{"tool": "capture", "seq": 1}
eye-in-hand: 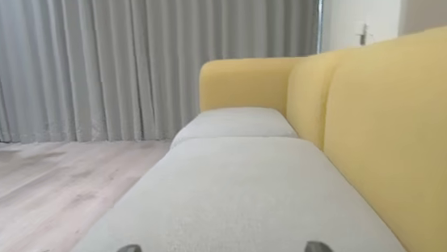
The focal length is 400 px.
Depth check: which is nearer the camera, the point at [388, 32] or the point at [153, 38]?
Going with the point at [388, 32].
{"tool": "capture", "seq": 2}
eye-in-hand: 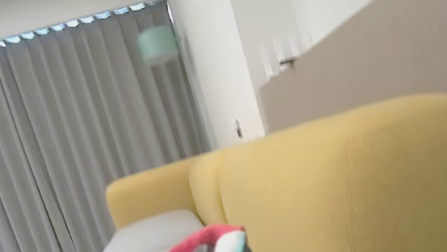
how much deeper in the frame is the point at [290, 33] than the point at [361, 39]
Around 90 centimeters deeper.
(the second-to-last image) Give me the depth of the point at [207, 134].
I'd estimate 173 centimeters.
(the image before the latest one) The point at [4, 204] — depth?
Maybe 189 centimeters.
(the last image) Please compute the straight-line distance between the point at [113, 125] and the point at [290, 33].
Estimated: 210 centimeters.
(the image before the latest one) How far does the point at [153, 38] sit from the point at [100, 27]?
Estimated: 45 centimeters.
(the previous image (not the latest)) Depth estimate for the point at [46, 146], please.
That's 350 centimeters.
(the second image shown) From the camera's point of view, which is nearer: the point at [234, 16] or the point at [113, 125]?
The nearer one is the point at [234, 16].
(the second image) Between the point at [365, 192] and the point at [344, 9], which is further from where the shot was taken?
The point at [344, 9], by depth.
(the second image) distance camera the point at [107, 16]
It's roughly 365 centimeters from the lens.
